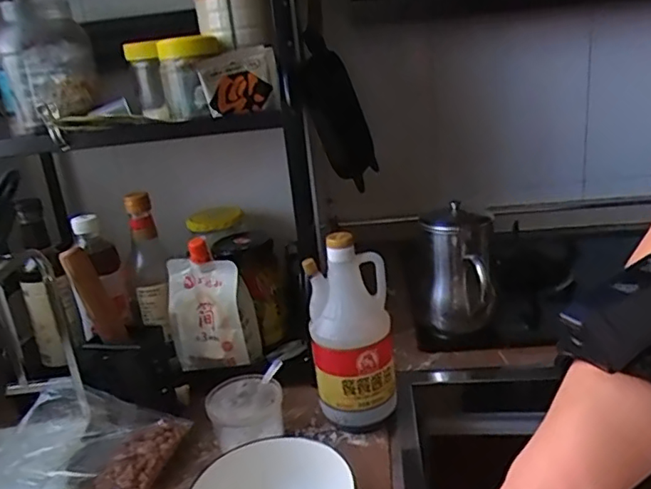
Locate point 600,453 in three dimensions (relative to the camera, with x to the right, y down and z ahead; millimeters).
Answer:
(129, 98, 265)

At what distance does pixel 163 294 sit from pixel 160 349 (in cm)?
7.7

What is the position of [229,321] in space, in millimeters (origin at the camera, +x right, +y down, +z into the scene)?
(-119, 96, 705)

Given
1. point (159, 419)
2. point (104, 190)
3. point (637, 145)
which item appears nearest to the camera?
point (159, 419)

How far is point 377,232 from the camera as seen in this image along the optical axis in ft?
3.882

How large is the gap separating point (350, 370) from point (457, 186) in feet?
2.351

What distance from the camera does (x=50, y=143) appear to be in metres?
0.669

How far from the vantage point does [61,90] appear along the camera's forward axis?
0.723m

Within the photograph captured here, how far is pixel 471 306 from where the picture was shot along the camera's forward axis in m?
0.738

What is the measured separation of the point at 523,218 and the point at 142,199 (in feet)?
2.659

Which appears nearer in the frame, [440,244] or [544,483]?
[544,483]

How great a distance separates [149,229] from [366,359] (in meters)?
0.338

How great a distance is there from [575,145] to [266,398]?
874 mm

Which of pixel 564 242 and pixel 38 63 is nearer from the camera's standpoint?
pixel 38 63

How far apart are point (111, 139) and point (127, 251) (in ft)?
0.472

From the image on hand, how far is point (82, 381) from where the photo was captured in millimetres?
649

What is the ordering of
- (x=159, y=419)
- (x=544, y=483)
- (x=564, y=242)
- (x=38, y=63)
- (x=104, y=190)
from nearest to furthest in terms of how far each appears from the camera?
1. (x=544, y=483)
2. (x=159, y=419)
3. (x=38, y=63)
4. (x=104, y=190)
5. (x=564, y=242)

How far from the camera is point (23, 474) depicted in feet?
1.904

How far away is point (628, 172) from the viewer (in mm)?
1159

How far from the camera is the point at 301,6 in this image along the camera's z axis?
81.9 cm

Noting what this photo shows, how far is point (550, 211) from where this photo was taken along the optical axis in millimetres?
1193

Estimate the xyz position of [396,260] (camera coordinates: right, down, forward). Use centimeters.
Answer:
(15.0, 3.4, 119.4)
